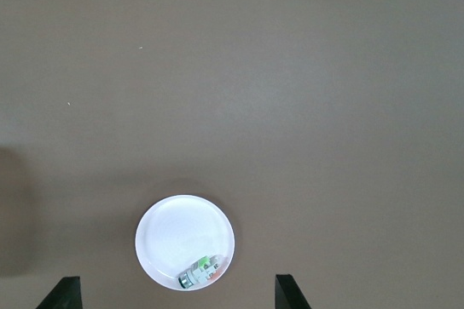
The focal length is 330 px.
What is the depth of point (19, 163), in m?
0.620
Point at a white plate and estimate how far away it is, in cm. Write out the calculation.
Location: (183, 228)
Edge pixels: (136, 243), (234, 243)
Size in pixels = 234 − 136 = 98 px
Physical size ≈ 18.4 cm
Distance = focal length × physical size / size in pixels = 330 × 18.4 / 98 = 62.0 cm
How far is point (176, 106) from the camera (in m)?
0.605
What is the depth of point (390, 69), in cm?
59.3
